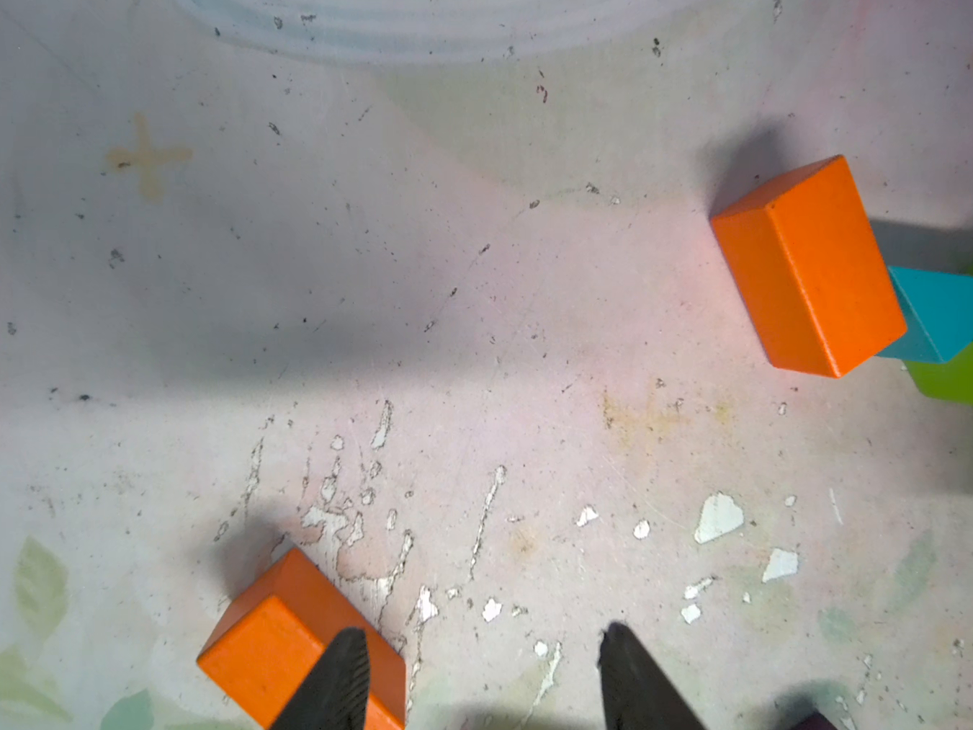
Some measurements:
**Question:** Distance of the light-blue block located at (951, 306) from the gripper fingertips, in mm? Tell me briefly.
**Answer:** 179 mm.

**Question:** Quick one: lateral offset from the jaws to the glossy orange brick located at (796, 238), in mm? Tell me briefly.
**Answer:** Roughly 96 mm to the right.

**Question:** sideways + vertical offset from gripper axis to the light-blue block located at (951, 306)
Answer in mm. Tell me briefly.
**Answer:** It's 154 mm to the right and 28 mm up.

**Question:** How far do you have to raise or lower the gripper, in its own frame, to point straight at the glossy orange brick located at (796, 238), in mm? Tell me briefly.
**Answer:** Offset is 49 mm up.

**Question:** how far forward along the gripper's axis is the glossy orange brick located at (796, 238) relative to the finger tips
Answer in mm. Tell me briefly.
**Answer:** About 85 mm along the axis.

